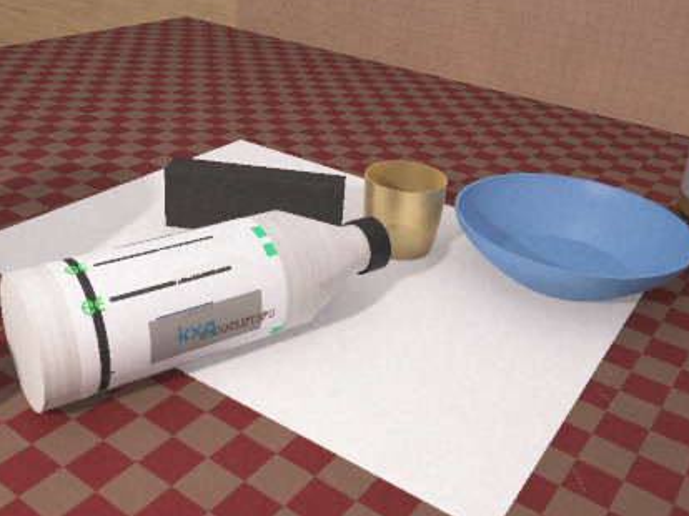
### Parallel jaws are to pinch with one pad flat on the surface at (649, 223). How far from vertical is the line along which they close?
53°.

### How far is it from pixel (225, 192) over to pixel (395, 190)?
107 millimetres.

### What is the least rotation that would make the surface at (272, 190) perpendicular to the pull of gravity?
90°.

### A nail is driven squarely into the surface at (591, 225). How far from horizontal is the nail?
50°.

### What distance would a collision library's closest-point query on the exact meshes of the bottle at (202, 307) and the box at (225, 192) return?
37 millimetres.

